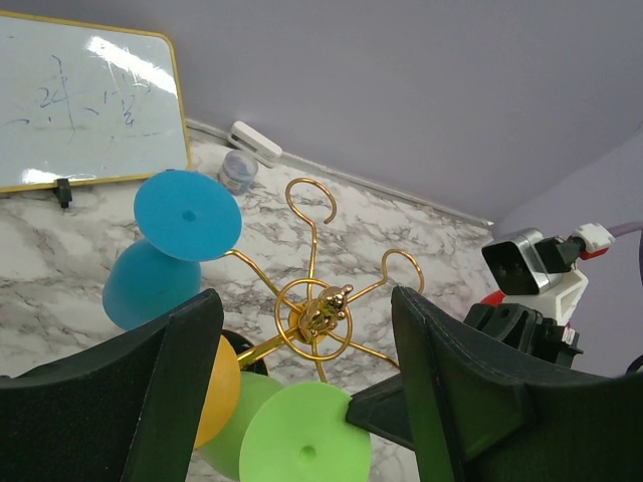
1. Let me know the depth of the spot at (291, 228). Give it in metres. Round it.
approx. 0.72 metres
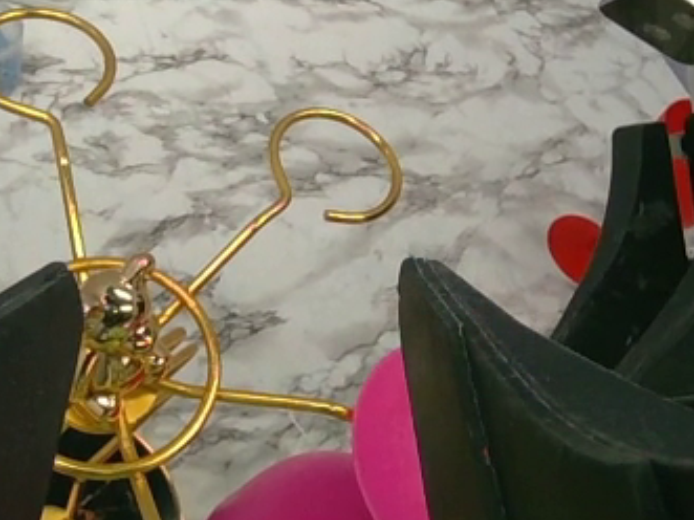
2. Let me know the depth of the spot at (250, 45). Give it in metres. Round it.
approx. 0.72 metres
